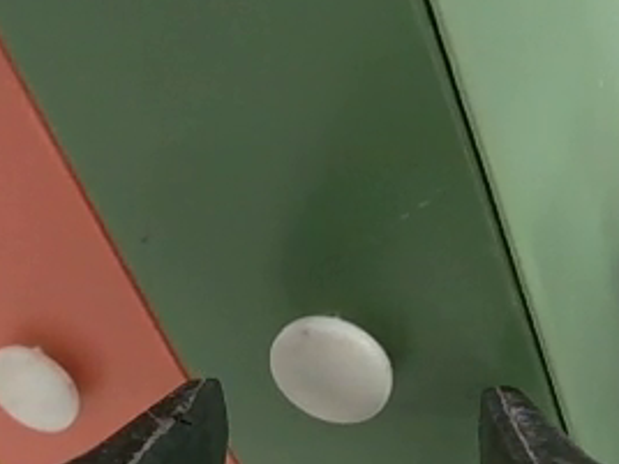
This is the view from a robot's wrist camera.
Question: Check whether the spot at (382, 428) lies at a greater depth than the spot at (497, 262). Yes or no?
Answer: Yes.

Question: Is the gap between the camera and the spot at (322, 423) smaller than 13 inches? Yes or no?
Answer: Yes.

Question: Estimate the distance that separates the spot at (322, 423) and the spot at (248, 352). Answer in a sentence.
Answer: They're about 0.8 inches apart.

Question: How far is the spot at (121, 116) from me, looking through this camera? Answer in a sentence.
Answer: I'd estimate 5.9 inches.

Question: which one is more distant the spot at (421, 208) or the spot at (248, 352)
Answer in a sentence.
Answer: The spot at (248, 352) is more distant.

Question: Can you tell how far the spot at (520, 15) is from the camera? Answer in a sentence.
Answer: I'd estimate 6.6 inches.

